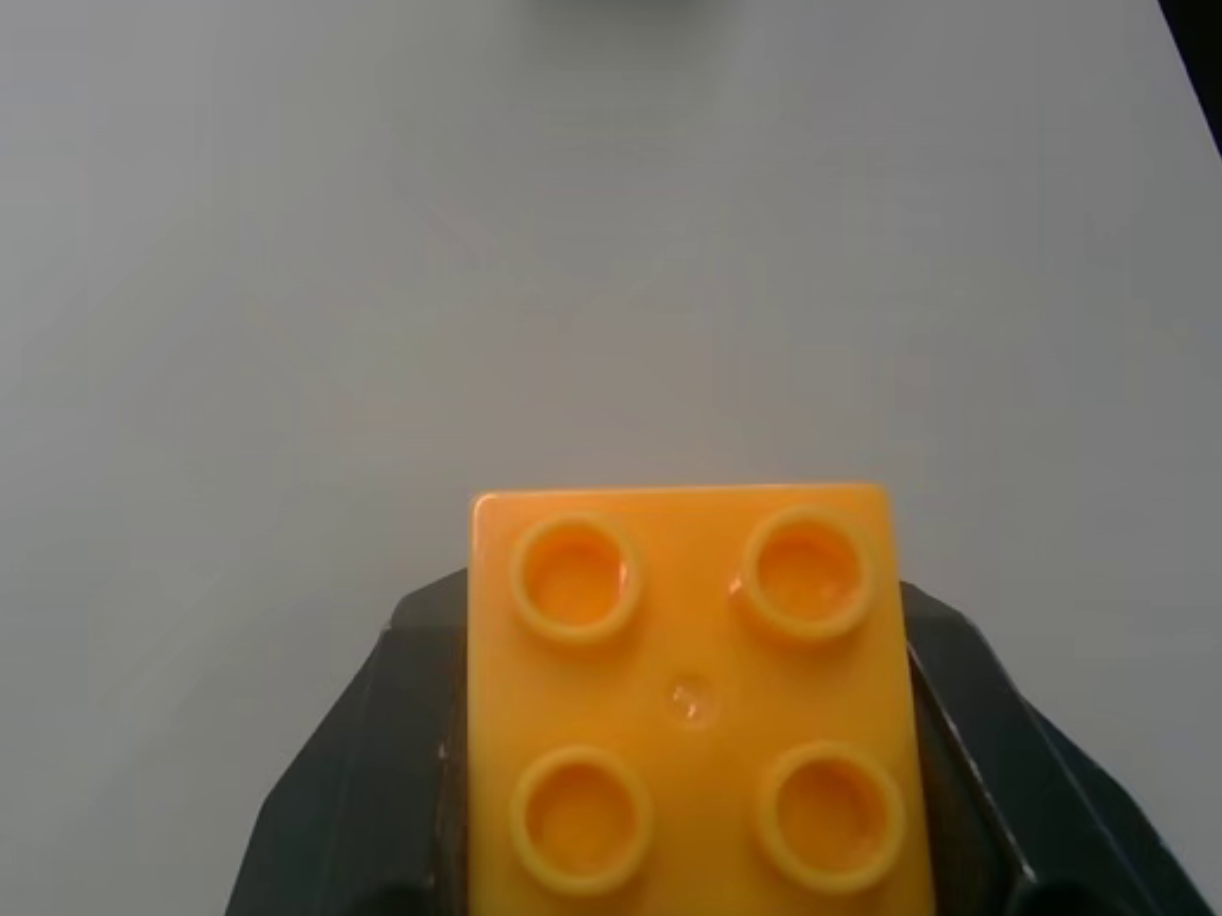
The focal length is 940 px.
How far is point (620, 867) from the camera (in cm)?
6.6
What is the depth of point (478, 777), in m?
0.070
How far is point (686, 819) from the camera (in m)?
0.068
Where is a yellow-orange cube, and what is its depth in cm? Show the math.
Location: (694, 746)
Endpoints: (469, 716), (912, 707)
Size in the image = √((912 − 469)² + (716 − 707)²) = 443 px
Real size ≈ 3.3 cm
Distance = focal length × real size / size in the image = 940 × 3.3 / 443 = 7.0 cm
